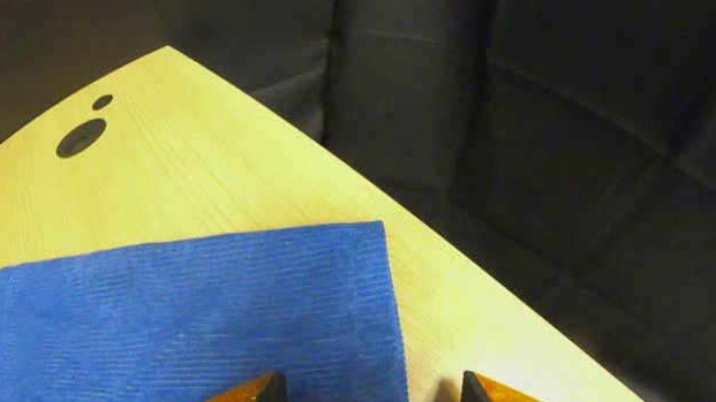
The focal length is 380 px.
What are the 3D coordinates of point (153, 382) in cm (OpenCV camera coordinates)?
(-9.8, 9.4, 13.6)

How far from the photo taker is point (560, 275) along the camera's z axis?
57.8 centimetres

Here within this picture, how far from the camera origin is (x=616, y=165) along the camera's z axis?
1.399 ft

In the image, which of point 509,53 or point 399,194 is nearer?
point 509,53

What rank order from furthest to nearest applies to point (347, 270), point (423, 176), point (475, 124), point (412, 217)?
1. point (423, 176)
2. point (475, 124)
3. point (412, 217)
4. point (347, 270)

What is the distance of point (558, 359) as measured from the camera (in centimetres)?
14.6

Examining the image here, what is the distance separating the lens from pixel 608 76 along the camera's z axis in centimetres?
37.1

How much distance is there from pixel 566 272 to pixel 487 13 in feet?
1.63

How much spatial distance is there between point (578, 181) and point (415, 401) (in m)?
0.47

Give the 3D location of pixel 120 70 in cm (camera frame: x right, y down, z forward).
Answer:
(-29.4, -19.8, 37.1)

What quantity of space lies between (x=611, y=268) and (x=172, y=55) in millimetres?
726

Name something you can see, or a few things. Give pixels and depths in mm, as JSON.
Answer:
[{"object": "worktop", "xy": [219, 172], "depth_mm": 234}]

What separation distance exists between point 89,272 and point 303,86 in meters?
0.54

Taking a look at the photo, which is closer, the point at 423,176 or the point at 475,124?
the point at 475,124

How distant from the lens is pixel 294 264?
18.2 centimetres

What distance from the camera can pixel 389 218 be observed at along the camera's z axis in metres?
0.20

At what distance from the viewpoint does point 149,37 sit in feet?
1.24

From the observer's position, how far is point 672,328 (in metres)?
0.44
